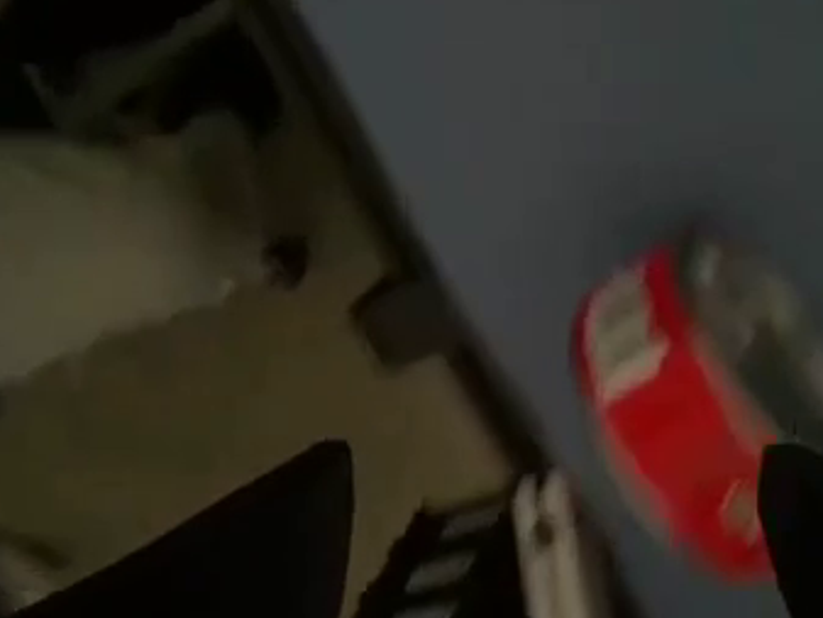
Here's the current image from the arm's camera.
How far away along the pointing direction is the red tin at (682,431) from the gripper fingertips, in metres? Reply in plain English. The red tin at (682,431) lies ahead of the gripper tips, along the gripper axis, by 0.052 metres.
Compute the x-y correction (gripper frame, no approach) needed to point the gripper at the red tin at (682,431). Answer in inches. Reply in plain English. The sideways and vertical offset from the gripper's axis to the red tin at (682,431) is 1.1 inches right and 0.9 inches down.
